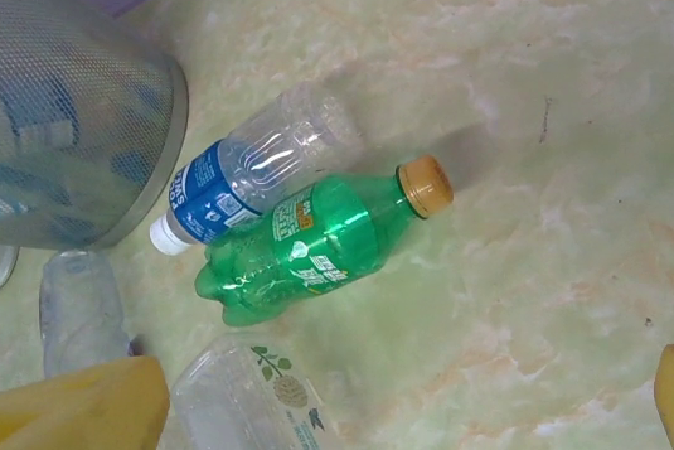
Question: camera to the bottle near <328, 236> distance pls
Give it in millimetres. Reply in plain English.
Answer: The camera sees the bottle near <328, 236> at a depth of 253 millimetres.

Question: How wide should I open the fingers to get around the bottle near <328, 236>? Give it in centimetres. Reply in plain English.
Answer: To grasp the bottle near <328, 236>, the gripper must open about 5.7 centimetres.

